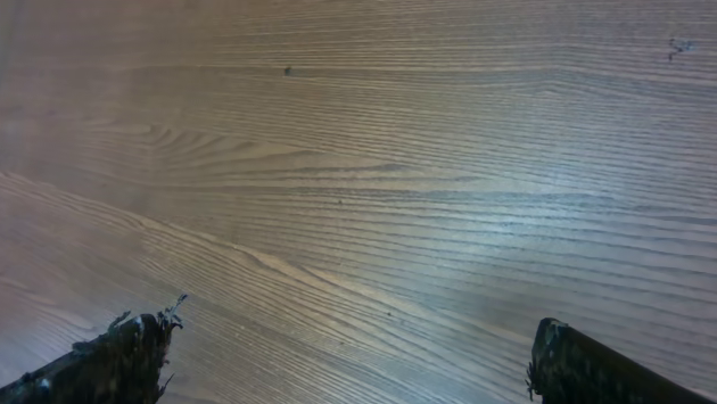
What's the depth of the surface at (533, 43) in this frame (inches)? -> Roughly 12.6 inches.
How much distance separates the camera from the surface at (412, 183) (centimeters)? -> Roughly 34.7 centimeters.
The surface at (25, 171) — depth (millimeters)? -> Roughly 629 millimeters.
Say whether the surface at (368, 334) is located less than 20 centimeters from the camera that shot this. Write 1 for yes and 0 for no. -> 0
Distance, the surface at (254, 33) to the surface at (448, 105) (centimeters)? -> Roughly 26.9 centimeters.
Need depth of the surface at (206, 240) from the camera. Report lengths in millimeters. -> Roughly 439 millimeters.
